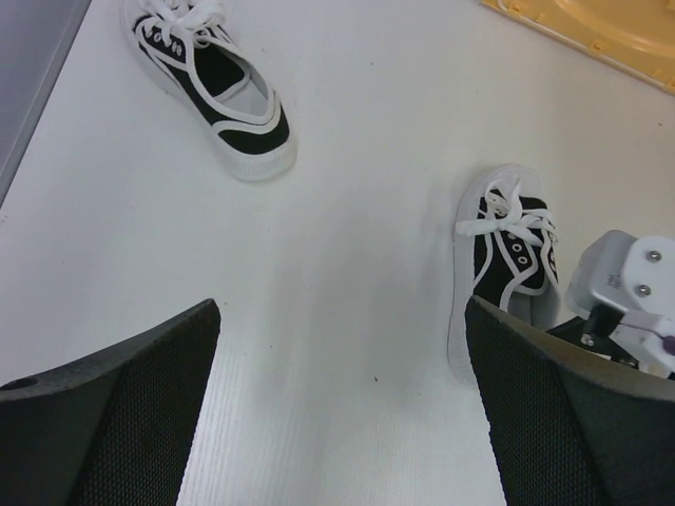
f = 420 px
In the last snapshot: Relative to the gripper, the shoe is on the right.
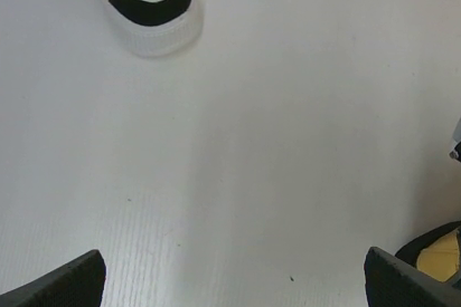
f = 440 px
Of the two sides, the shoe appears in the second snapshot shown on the left.
